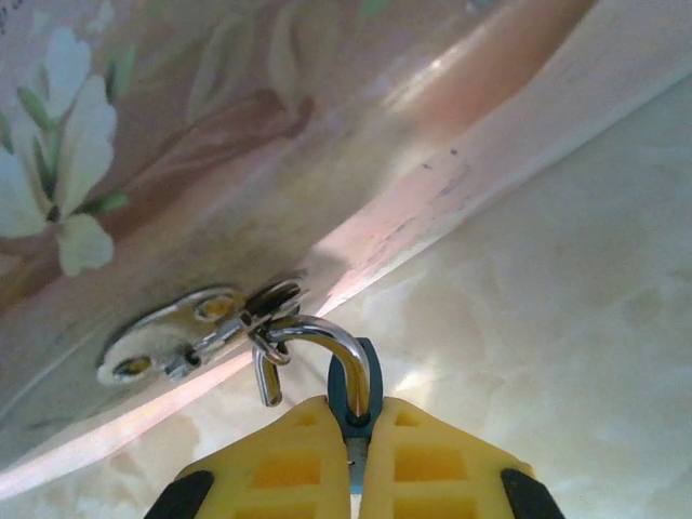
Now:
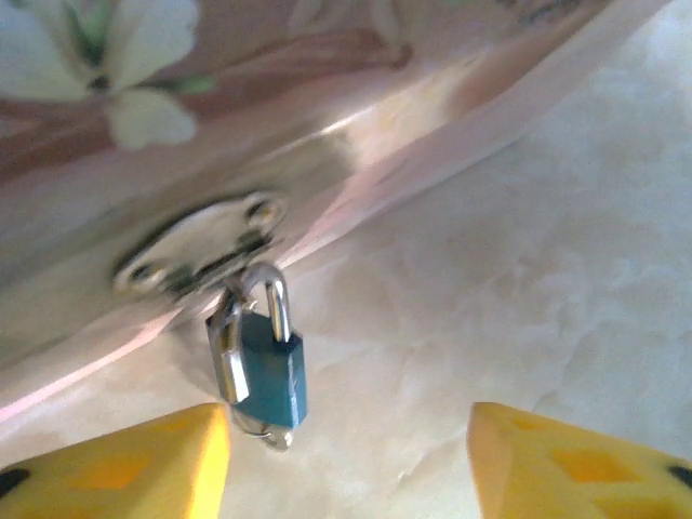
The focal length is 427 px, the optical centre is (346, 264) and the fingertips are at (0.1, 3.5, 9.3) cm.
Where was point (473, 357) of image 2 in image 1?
[586, 398]
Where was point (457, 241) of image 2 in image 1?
[571, 250]
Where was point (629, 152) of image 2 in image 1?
out of view
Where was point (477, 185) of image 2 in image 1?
[606, 170]
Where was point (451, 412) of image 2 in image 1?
[547, 460]
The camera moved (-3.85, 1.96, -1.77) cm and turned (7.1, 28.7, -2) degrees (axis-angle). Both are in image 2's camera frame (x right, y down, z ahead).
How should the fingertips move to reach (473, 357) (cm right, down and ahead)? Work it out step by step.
Same point in image 1: (586, 398)
Lens distortion: small
Without the rotation = (586, 398) rotated by (-7.1, -28.7, 2) degrees = (350, 442)
Parallax in x = 350 - 473 = -123 px
Pixels from centre = 350 - 346 = 4 px
Depth = (focal length * move right - pixels from centre * move ahead) / parallax = (427 * (-3.85) - 4 * (-1.77)) / (-123) = (-1643.95 - (-7.08)) / (-123) = -1636.87 / (-123) = 13.3 cm
Right of the camera = (x - centre x) * depth / focal length = (473 - 346) * 13.3 / 427 = 4.0 cm
Down from the camera = (y - centre y) * depth / focal length = (357 - 264) * 13.3 / 427 = 2.9 cm
Offset = (right, down, depth) - fingertips = (4.0, 2.9, 13.3) - (0.1, 3.5, 9.3) = (3.9, -0.6, 4.0) cm
If I closed now, would that point be between the fingertips? no
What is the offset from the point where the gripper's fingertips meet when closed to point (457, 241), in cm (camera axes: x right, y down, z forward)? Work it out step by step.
Same point in image 1: (571, 250)
Lens distortion: small
Without the rotation = (571, 250) rotated by (-7.1, -28.7, 2) degrees = (339, 306)
Parallax in x = 339 - 457 = -118 px
Pixels from centre = 339 - 346 = -7 px
Depth = (focal length * move right - pixels from centre * move ahead) / parallax = (427 * (-3.85) - (-7) * (-1.77)) / (-118) = (-1643.95 - 12.39) / (-118) = -1656.34 / (-118) = 14.0 cm
Right of the camera = (x - centre x) * depth / focal length = (457 - 346) * 14.0 / 427 = 3.6 cm
Down from the camera = (y - centre y) * depth / focal length = (241 - 264) * 14.0 / 427 = -0.8 cm
Offset = (right, down, depth) - fingertips = (3.6, -0.8, 14.0) - (0.1, 3.5, 9.3) = (3.5, -4.3, 4.7) cm
If I closed now, would that point be between the fingertips? no
